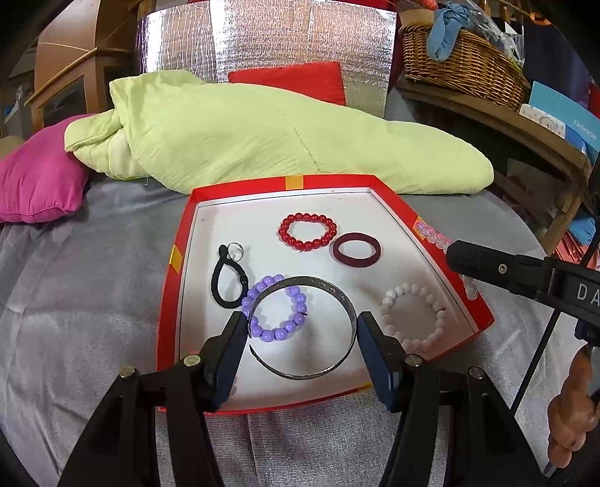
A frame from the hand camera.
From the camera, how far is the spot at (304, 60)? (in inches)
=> The camera is 24.7 in from the spot at (304, 60).
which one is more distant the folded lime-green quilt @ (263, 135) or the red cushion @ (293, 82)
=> The red cushion is further.
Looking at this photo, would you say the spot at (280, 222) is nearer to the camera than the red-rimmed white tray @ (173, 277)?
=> No.
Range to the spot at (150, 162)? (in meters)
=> 0.258 m, roughly.
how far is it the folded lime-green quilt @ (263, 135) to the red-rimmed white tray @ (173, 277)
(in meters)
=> Best guess: 0.226 m.
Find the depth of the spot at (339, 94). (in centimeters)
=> The depth is 67.8 cm.
